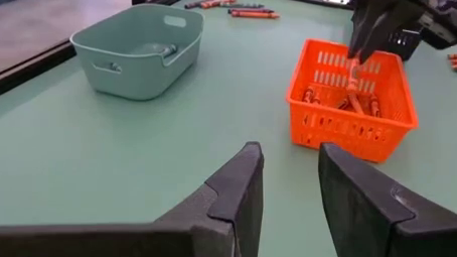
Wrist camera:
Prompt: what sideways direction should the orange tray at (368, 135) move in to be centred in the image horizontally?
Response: Left

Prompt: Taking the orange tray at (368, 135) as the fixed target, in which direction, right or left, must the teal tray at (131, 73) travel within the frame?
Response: Right

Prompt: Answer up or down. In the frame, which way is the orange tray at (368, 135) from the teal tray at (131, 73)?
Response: Down

